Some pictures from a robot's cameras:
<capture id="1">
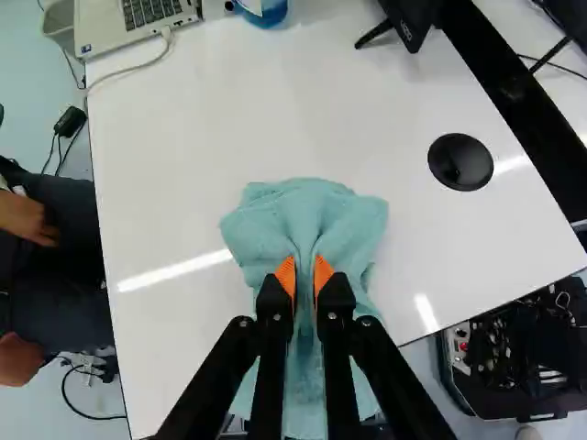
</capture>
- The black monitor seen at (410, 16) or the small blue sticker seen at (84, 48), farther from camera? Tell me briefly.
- The small blue sticker is the farther one.
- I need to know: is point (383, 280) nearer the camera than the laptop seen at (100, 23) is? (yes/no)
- Yes
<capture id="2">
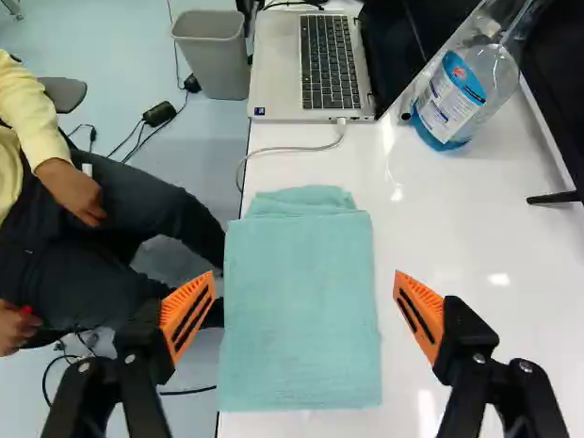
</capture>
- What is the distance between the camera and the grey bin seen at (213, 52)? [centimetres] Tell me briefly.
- Around 120.6cm.
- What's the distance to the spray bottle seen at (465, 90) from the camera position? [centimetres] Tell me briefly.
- The spray bottle seen at (465, 90) sits about 29.0cm away.
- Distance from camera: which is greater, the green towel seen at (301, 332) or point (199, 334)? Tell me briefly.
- Point (199, 334) is further.
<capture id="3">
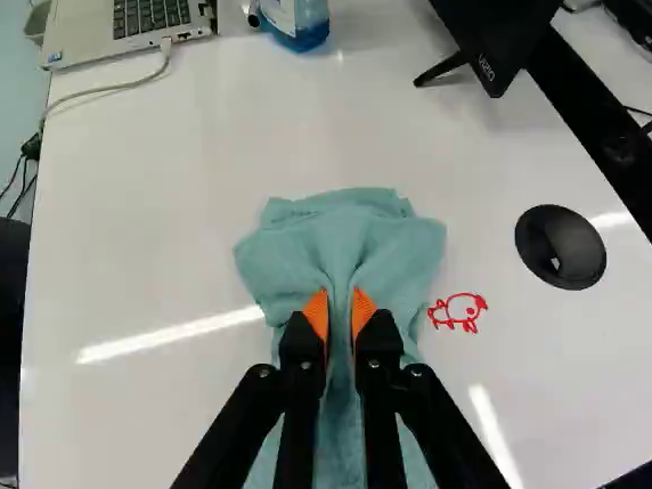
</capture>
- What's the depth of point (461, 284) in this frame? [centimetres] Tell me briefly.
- Its depth is about 24.3cm.
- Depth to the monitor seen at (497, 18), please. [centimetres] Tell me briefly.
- 24.8cm from the camera.
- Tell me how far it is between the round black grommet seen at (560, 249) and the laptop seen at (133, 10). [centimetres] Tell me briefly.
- Just about 60.5cm.
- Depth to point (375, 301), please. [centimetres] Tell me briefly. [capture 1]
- Estimated at 25.9cm.
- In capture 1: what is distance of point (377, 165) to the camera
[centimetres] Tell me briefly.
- Point (377, 165) sits about 30.4cm away.
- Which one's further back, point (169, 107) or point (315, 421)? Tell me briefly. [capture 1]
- Point (169, 107), I'd say.
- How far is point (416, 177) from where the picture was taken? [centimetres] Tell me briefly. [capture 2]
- Close to 35.4cm.
